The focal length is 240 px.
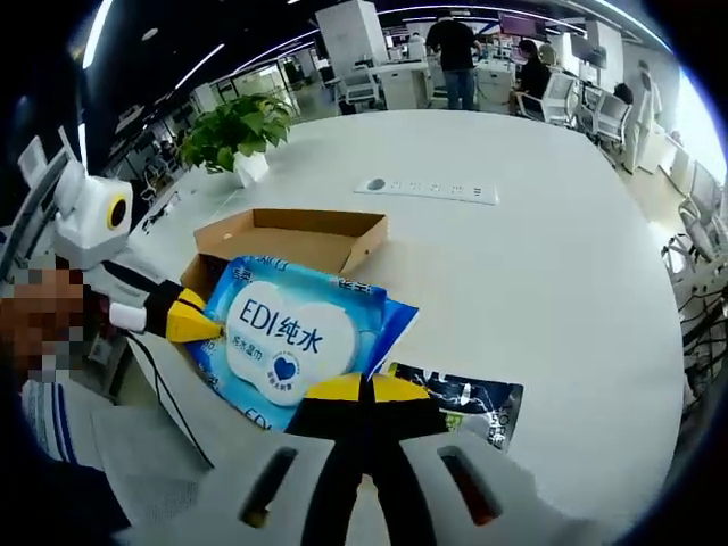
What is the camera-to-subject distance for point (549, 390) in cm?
18.5

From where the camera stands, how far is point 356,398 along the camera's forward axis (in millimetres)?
85

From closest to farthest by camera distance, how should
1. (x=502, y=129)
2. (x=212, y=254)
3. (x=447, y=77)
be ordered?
(x=212, y=254)
(x=502, y=129)
(x=447, y=77)

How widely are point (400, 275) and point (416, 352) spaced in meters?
0.114

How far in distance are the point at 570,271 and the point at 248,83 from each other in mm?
7086

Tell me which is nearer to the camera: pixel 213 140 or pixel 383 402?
pixel 383 402

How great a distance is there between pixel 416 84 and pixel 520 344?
317.7 centimetres

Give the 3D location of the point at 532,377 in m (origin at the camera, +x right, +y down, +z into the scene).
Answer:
(0.192, 0.124, 0.203)

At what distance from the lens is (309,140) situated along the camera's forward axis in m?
0.811

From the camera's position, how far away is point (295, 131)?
973 mm

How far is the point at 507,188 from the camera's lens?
1.313 feet

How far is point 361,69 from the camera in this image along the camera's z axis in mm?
2323

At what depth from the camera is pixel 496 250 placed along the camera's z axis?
321mm

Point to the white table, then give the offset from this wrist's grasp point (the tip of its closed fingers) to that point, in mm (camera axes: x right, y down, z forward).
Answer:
[546,262], offset (262, -65, 157)

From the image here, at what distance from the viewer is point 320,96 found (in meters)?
3.923

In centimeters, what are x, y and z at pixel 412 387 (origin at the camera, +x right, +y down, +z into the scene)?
(2.1, 5.1, 9.4)

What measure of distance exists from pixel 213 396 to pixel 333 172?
560 mm
